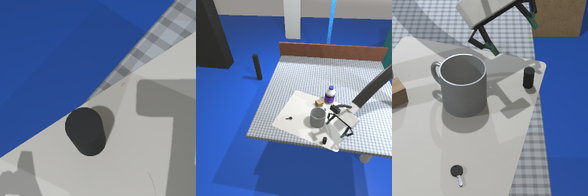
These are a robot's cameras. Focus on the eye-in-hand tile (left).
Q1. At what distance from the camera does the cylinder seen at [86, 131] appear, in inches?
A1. It's roughly 6.9 in from the lens.

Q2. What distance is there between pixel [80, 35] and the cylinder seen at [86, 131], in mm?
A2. 1031 mm

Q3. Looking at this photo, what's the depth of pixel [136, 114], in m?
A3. I'd say 0.222 m.

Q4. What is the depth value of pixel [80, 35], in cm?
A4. 117.0 cm.

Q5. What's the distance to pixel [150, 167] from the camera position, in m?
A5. Pixel [150, 167] sits about 0.208 m away.

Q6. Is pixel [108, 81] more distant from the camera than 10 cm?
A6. yes

